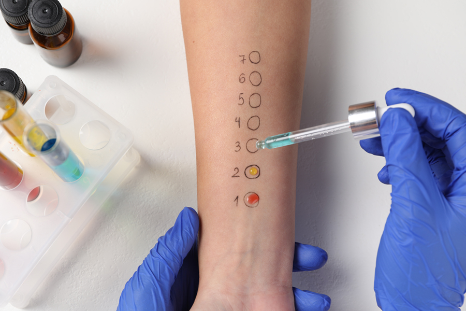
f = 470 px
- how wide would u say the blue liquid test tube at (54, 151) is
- About 16 millimetres.
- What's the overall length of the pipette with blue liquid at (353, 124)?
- That's around 84 millimetres.
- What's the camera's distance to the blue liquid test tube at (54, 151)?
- It's 269 millimetres away.
